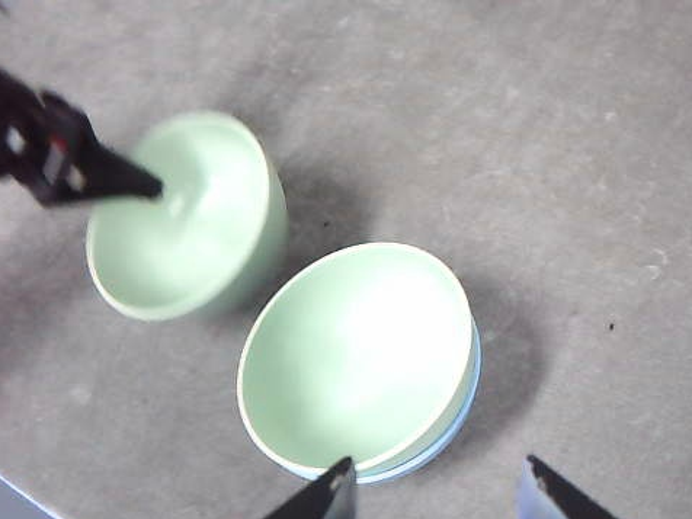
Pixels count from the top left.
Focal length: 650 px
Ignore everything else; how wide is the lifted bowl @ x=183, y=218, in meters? Close to 0.128 m.
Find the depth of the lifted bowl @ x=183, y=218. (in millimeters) Approximately 470 mm.
